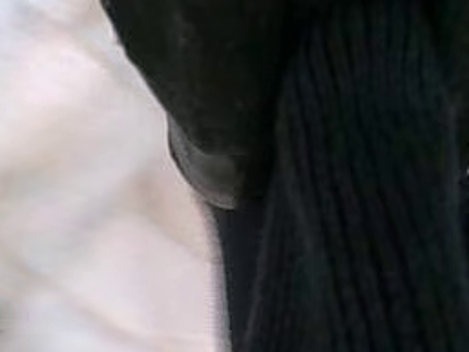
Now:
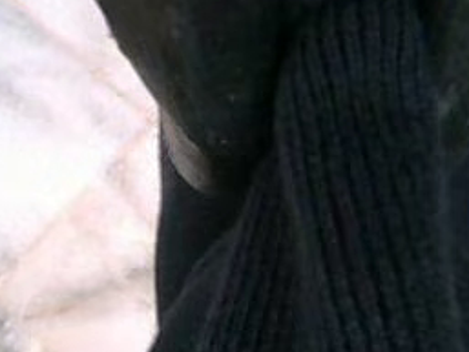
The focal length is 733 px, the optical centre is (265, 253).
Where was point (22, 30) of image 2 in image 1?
[94, 334]
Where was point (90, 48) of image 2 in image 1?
[156, 341]
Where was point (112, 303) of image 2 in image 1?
out of view
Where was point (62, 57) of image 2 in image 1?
out of view
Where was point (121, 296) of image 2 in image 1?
out of view
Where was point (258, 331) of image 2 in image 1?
on the gripper
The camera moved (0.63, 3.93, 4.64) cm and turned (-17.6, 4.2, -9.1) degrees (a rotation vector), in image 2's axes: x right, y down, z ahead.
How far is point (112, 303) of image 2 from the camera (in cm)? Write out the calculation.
Match in image 1: out of view, so can't triangulate
Depth ≈ 99.3 cm
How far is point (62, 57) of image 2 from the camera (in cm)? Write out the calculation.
Match in image 1: out of view, so can't triangulate
Depth ≈ 83.4 cm
